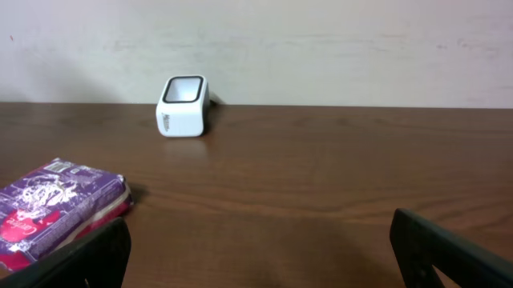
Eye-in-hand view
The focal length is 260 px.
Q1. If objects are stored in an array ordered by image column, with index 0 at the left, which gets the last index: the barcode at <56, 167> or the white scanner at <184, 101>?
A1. the white scanner

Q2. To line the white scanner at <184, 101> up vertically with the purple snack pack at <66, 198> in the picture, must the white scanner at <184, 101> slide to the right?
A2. no

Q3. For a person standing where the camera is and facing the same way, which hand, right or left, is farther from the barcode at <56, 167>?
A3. right

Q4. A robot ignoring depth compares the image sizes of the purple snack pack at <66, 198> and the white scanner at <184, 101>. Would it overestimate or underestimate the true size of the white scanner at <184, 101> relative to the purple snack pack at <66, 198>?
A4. underestimate

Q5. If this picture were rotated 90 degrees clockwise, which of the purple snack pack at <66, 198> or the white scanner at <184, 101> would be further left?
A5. the purple snack pack

